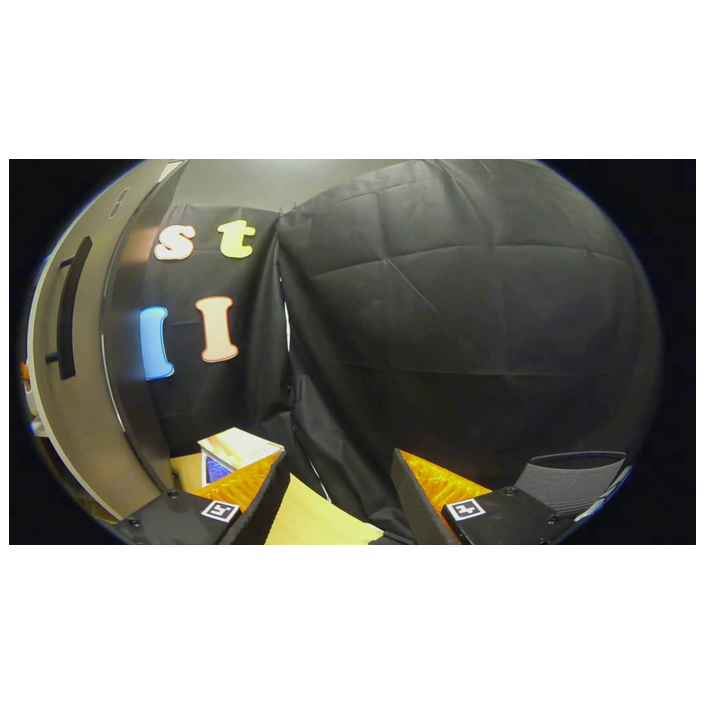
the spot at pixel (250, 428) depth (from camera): 34.4 inches
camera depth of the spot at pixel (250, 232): 33.2 inches
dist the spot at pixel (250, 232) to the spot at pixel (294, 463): 53.8 inches
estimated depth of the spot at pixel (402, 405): 24.6 inches
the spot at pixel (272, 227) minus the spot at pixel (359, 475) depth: 5.2 inches
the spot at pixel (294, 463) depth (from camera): 36.2 inches
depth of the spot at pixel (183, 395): 24.4 inches
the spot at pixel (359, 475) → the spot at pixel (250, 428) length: 22.5 inches
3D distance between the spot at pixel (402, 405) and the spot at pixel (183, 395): 31.7 inches
